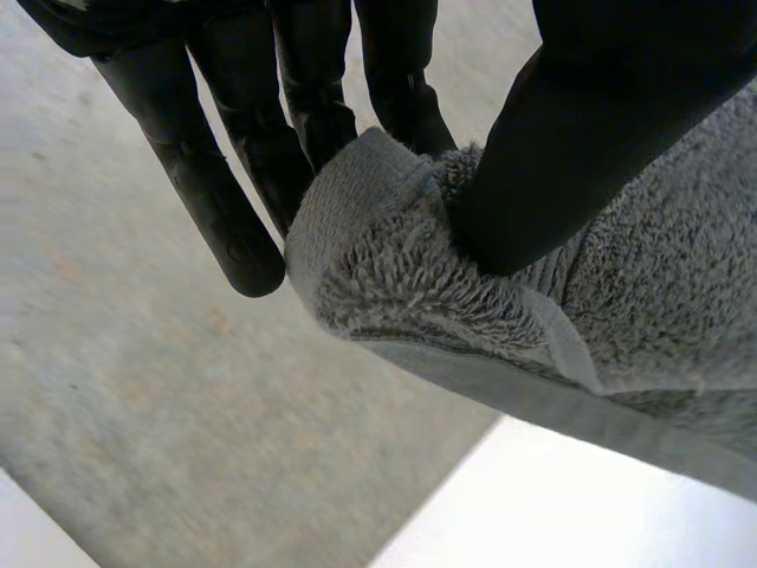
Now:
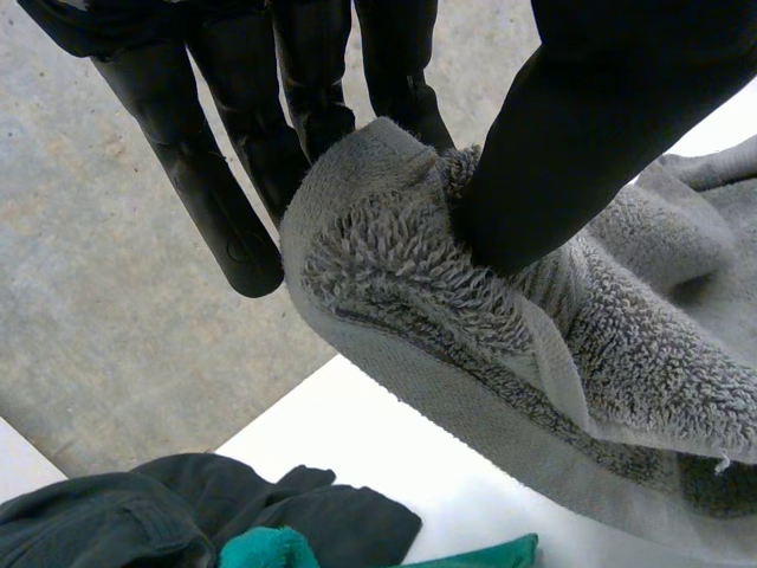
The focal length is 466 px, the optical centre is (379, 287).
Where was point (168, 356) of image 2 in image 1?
[277, 511]
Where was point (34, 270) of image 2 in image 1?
[153, 442]
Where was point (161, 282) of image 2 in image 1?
[265, 437]
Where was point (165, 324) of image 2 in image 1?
[271, 479]
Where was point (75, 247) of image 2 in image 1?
[187, 416]
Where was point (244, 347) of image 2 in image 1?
[348, 492]
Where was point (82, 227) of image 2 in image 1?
[192, 396]
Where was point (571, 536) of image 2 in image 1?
out of view
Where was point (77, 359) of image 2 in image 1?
[194, 525]
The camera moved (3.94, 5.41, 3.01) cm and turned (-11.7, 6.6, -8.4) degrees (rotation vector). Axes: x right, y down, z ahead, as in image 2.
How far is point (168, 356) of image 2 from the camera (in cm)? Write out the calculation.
In image 1: (277, 511)
Lens distortion: small
Corrected for the turn = (277, 511) rotated by (11.7, -6.6, 8.4) degrees = (204, 389)
Disparity in x = 204 - 168 = 36 px
Pixels from centre = 204 - 379 = -175 px
Depth = (focal length × move right - pixels from centre × move ahead) / disparity = (466 × 3.94 - (-175) × 3.01) / 36 = (1836.04 - (-526.75)) / 36 = 2362.79 / 36 = 65.6 cm
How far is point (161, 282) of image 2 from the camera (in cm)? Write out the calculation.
In image 1: (265, 437)
Lens distortion: small
Corrected for the turn = (265, 437) rotated by (11.7, -6.6, 8.4) degrees = (198, 319)
Disparity in x = 198 - 161 = 37 px
Pixels from centre = 198 - 379 = -181 px
Depth = (focal length × move right - pixels from centre × move ahead) / disparity = (466 × 3.94 - (-181) × 3.01) / 37 = (1836.04 - (-544.81)) / 37 = 2380.85 / 37 = 64.3 cm
